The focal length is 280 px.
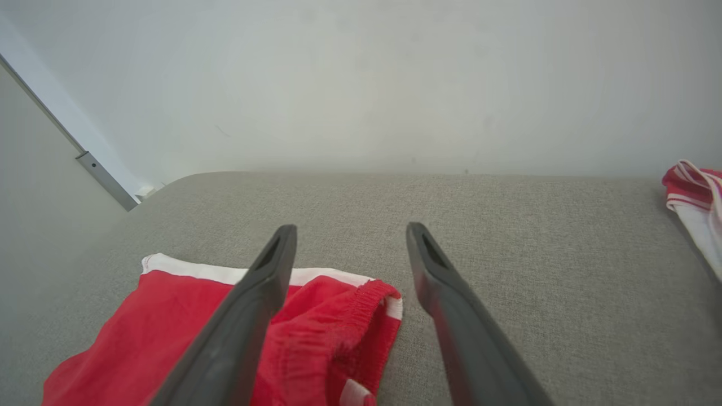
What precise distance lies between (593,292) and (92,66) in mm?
1039

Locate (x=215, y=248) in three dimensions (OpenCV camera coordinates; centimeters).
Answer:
(-16.2, 2.8, 30.5)

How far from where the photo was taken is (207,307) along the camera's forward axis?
237mm

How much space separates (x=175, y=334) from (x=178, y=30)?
0.545 m

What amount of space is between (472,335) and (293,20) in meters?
0.484

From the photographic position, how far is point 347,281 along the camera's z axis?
22.0cm

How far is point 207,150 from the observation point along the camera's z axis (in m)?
0.684

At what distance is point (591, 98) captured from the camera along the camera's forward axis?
12.75 inches

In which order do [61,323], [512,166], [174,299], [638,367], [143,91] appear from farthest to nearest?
1. [143,91]
2. [512,166]
3. [61,323]
4. [174,299]
5. [638,367]

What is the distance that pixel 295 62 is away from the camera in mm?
444

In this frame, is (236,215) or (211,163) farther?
(211,163)

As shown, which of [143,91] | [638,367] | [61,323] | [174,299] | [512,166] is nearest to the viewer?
[638,367]

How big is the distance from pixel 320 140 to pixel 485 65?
30.0cm

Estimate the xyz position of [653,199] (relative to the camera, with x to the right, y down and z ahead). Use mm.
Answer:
(246, -20, 222)

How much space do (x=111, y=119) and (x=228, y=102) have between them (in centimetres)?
50.0

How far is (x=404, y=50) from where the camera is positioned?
0.372 meters

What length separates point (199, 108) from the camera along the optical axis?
1.960ft

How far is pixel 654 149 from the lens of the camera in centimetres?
32.9

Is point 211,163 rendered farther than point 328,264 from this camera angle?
Yes

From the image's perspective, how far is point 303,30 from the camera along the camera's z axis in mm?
406

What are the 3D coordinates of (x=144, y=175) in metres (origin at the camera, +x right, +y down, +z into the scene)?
(-0.726, -0.160, 0.906)

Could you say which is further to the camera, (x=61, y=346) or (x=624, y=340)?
(x=61, y=346)

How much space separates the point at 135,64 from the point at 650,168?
0.950m
